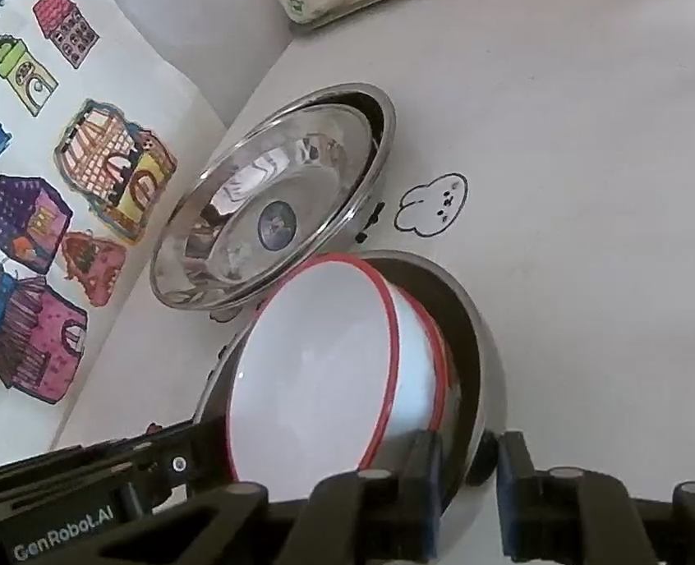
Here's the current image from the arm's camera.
Operator: Please tell me the depth of the spot at pixel (665,541) as seen from the camera. No need to be exact.
Robot: approximately 3 inches
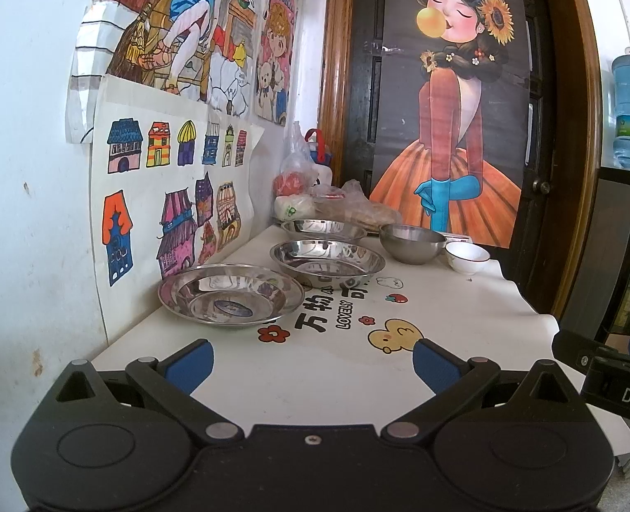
Operator: Please tell me the depth of the spot at pixel (297,207) as seen from the camera. No need to be exact.
Robot: approximately 26 inches
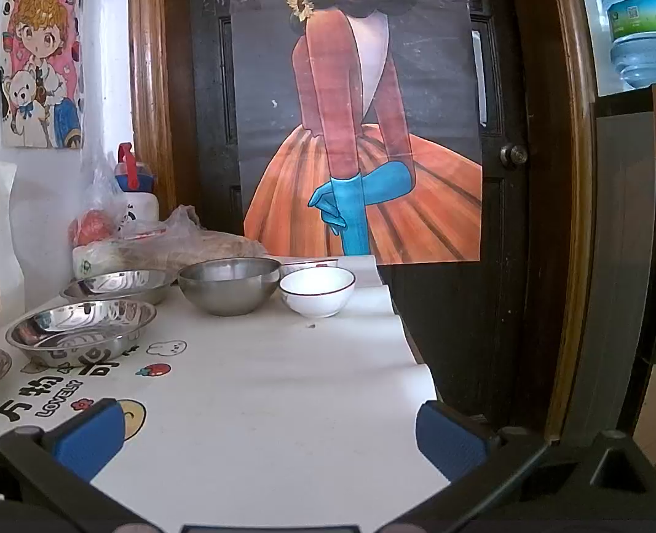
Operator: Please tell me the depth of the spot at pixel (64,66) as seen from the camera. No need to be exact.
Robot: approximately 25 inches
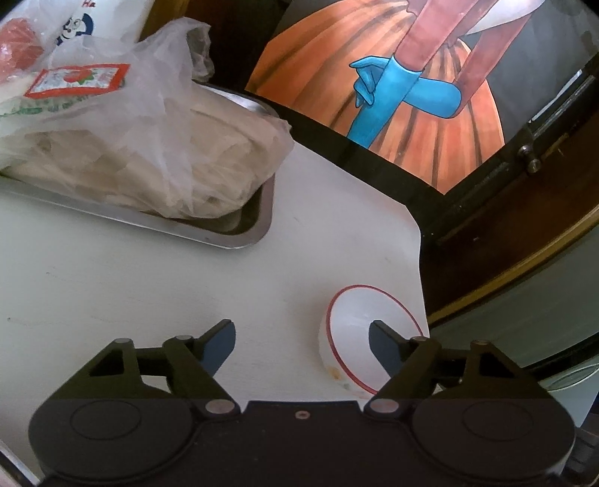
Operator: Please tell me the depth of the spot at pixel (165,318) as seen from the camera. No need to be exact.
Robot: approximately 6 inches
